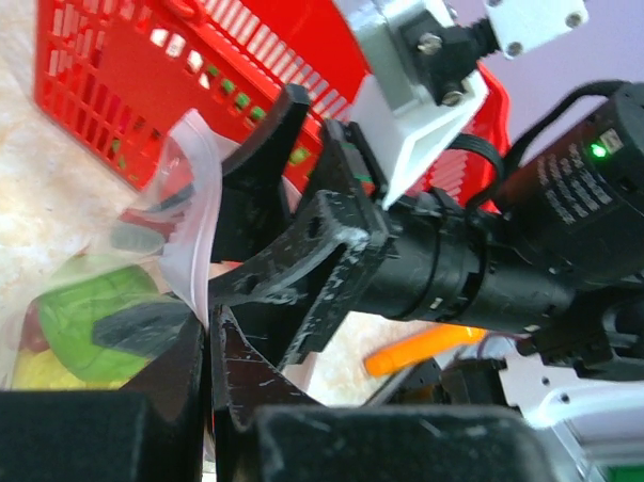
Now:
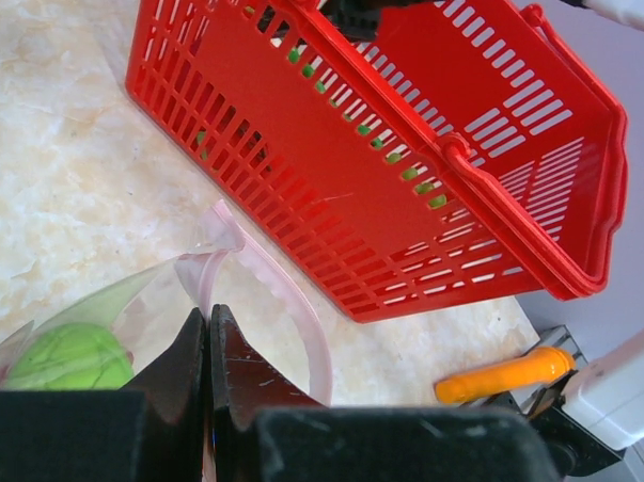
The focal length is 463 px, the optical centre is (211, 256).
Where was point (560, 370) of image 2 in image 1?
[476, 332]
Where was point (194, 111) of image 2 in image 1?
[105, 122]
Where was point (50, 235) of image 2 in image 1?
out of view
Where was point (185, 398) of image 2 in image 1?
on the gripper
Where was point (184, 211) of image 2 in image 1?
[106, 222]
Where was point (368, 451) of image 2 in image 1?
on the gripper
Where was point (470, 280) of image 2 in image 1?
hidden
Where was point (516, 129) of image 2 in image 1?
hidden
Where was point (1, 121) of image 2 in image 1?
out of view
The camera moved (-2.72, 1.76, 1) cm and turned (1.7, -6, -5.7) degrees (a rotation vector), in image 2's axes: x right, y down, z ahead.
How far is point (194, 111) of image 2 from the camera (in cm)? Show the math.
Match in image 1: (105, 122)
Lens distortion: small
With the camera's turn undone = (105, 122) rotated by (-1.7, 6, 5.7) degrees = (168, 132)
Shift in x = 168 - 194 = -26 px
Pixels from centre = 168 - 211 = -43 px
Depth = (focal length · move right - pixels from centre · move ahead) / shift = (463 · (-2.72) - (-43) · 1) / (-26) = (-1259.36 - (-43)) / (-26) = -1216.36 / (-26) = 46.8 cm
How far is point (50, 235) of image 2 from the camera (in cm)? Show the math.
Match in image 1: out of view, so can't triangulate
Depth ≈ 41.8 cm
